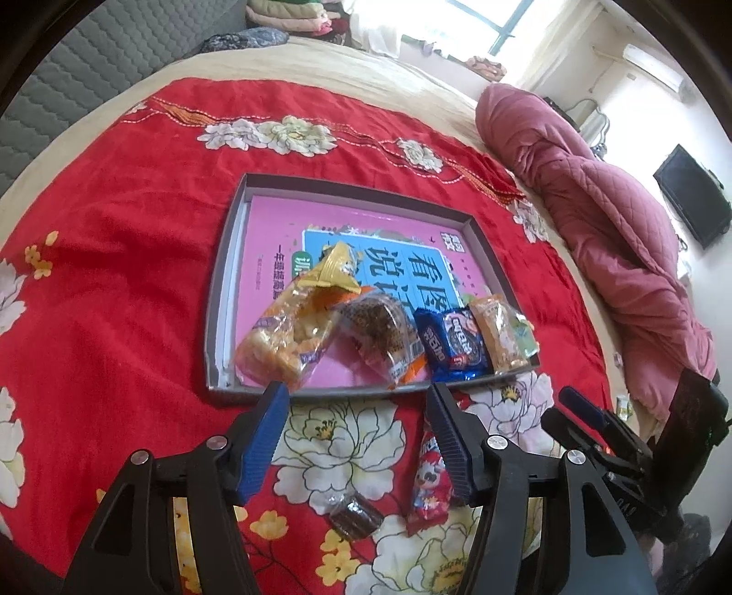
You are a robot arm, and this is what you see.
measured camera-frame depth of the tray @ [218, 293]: 19cm
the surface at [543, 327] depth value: 36cm
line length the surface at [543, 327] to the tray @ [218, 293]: 42cm
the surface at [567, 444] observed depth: 13cm
